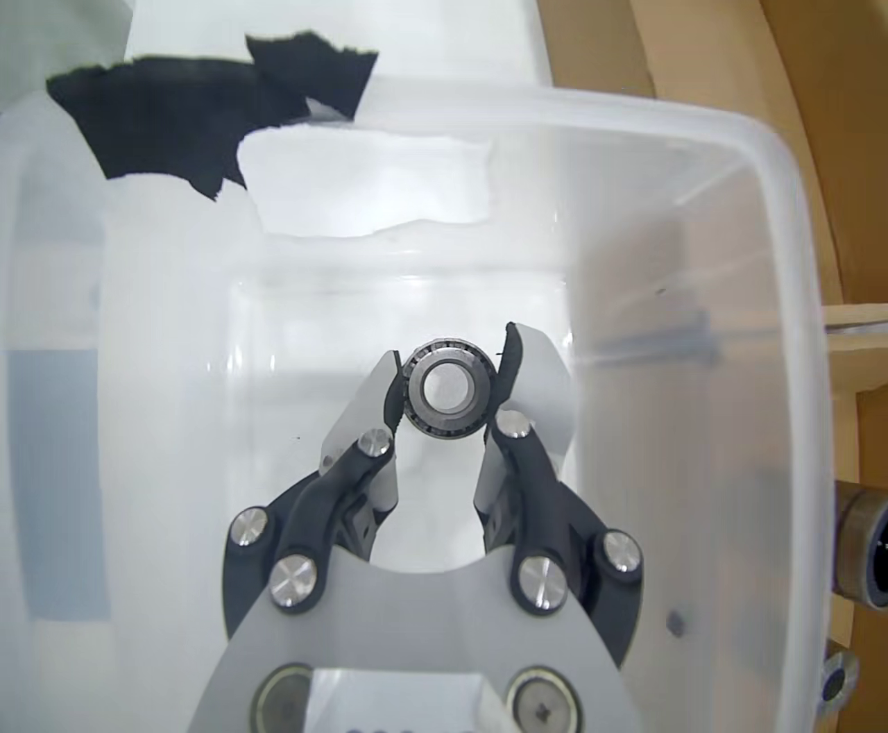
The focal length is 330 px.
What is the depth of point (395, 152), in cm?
16.9
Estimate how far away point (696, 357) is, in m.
0.105
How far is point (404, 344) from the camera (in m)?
0.160
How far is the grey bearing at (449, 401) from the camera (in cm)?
12.2
